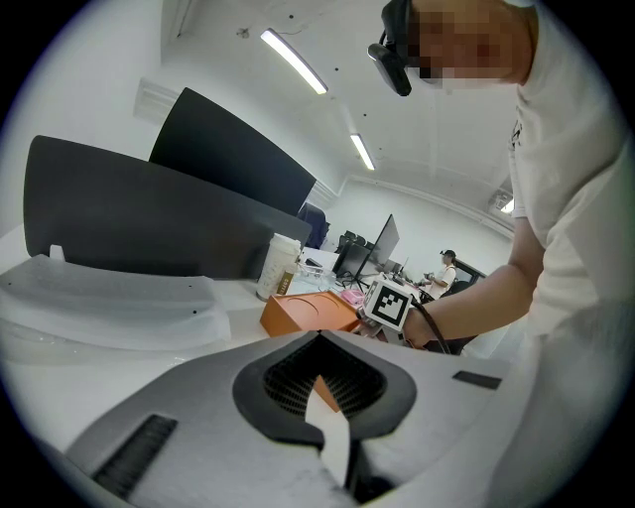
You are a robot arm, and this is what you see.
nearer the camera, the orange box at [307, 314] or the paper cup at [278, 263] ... The orange box.
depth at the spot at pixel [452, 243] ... 293 cm.
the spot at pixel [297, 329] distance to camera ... 27 cm.
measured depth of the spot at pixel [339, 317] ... 38 cm.
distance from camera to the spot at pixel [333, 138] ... 346 cm.
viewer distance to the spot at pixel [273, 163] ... 50 cm.
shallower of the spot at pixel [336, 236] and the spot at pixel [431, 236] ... The spot at pixel [431, 236].
